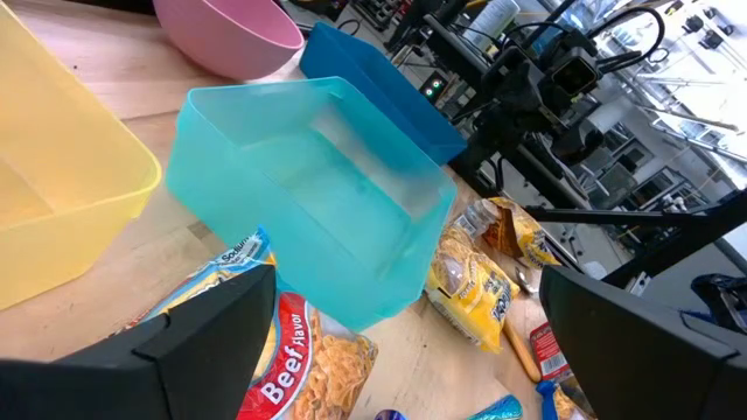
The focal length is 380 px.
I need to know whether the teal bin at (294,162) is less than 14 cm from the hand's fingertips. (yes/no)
No
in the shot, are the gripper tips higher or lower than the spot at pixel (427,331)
Higher
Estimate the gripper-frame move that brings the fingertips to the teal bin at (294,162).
Left by 9.2 cm, down by 2.5 cm, forward by 27.2 cm
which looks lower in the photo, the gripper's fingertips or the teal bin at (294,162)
The gripper's fingertips
